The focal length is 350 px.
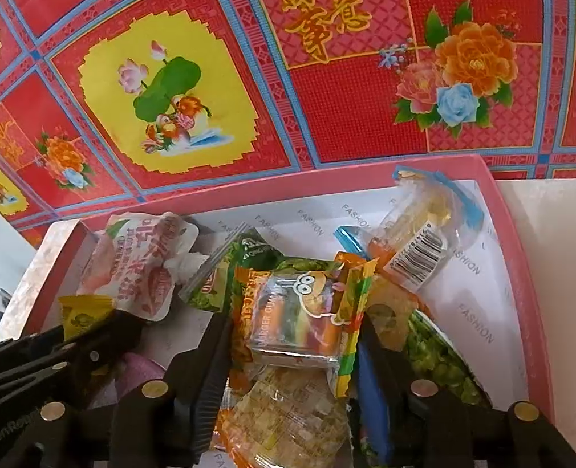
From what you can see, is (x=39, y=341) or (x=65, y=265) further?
(x=65, y=265)

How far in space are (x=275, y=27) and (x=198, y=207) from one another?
0.380 ft

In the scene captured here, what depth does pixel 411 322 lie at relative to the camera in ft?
0.402

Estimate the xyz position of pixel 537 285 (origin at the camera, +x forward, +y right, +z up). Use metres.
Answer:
(0.132, 0.116, -0.024)

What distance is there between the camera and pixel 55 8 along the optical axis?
0.459ft

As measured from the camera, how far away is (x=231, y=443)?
11.4 cm

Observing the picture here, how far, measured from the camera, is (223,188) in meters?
0.200

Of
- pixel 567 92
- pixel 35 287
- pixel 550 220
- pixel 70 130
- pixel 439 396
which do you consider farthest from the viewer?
pixel 35 287

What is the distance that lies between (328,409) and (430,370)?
1.51 inches

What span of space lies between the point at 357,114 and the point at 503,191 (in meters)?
0.094

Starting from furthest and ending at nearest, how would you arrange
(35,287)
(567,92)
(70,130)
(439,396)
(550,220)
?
(35,287) > (70,130) > (550,220) > (567,92) > (439,396)

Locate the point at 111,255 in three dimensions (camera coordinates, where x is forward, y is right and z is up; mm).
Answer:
(194, -108, -13)

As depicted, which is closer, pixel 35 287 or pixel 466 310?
pixel 466 310

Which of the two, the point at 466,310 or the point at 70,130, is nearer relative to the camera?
the point at 466,310

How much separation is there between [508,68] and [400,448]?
165 millimetres

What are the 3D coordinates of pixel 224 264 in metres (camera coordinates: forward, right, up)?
(0.170, -0.031, -0.015)

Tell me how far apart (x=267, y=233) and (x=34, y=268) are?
257 millimetres

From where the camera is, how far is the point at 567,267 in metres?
0.130

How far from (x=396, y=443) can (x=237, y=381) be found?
6.8cm

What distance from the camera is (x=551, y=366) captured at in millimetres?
107

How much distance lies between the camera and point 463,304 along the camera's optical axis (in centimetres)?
13.9

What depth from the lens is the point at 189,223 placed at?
21.4cm

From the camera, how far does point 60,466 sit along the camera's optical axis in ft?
0.155
